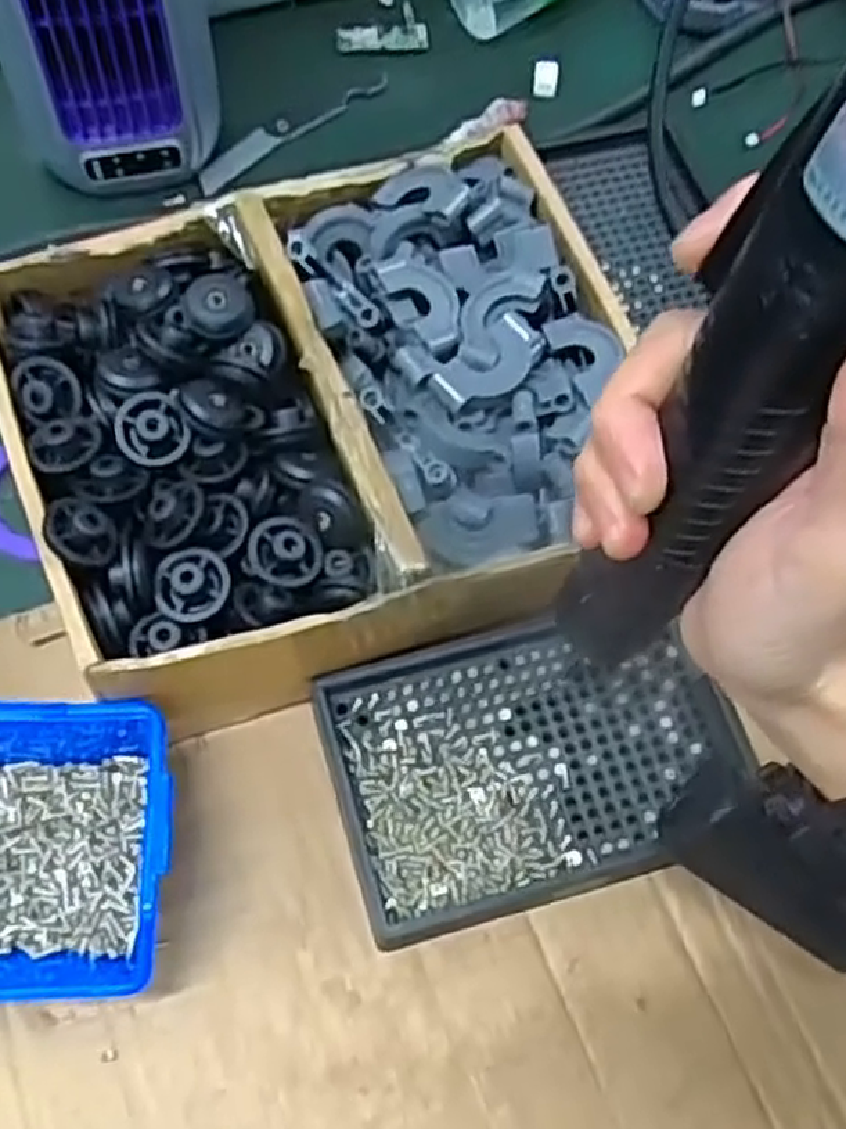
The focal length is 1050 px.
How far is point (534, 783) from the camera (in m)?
0.348
